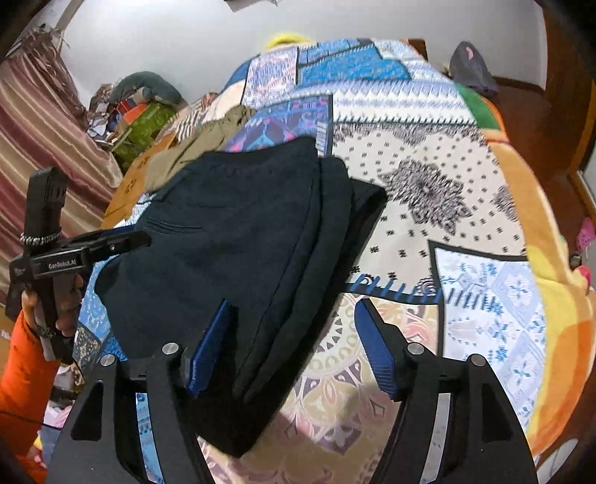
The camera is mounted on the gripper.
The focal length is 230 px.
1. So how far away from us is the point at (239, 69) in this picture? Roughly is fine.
Around 63 cm.
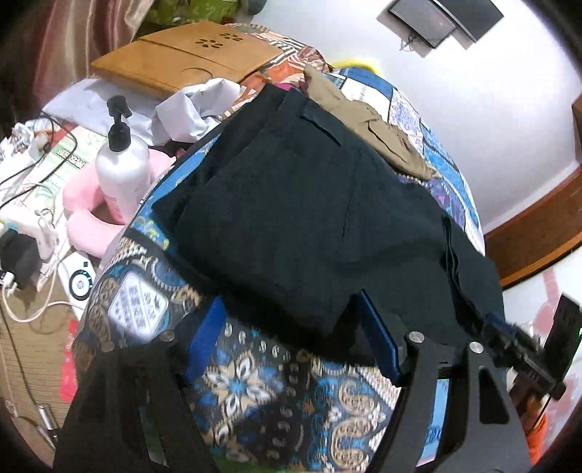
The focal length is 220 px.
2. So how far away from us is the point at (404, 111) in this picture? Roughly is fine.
Around 63 cm.
